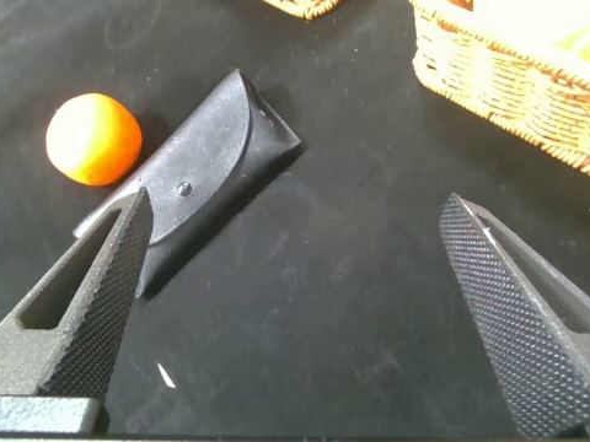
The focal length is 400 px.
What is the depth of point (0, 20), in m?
0.550
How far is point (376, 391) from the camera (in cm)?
21.0
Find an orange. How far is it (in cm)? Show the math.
Position in the image: (92, 135)
Opposite edges: (56, 114), (131, 165)
Apparent span = sqrt((131 - 56)**2 + (165 - 114)**2) = 91 px
Real span ~ 7.3 cm
Depth = focal length * real span / apparent span = 400 * 7.3 / 91 = 32.1 cm
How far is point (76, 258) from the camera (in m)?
0.098
